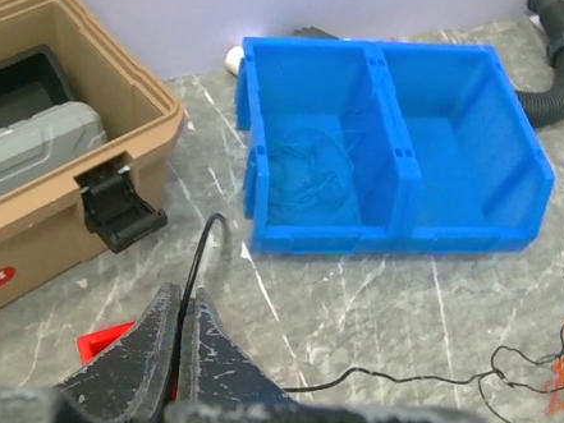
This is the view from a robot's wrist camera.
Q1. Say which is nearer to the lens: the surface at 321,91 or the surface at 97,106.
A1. The surface at 97,106.

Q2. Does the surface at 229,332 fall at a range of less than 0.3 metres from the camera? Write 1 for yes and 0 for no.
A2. 0

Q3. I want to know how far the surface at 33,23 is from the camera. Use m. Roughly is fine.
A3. 0.55 metres.

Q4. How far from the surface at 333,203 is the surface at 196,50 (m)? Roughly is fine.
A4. 0.28 metres.

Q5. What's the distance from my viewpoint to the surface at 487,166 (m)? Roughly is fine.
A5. 0.69 metres.

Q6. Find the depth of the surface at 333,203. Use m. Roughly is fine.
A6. 0.67 metres.

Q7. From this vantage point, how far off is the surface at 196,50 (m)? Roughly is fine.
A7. 0.74 metres.

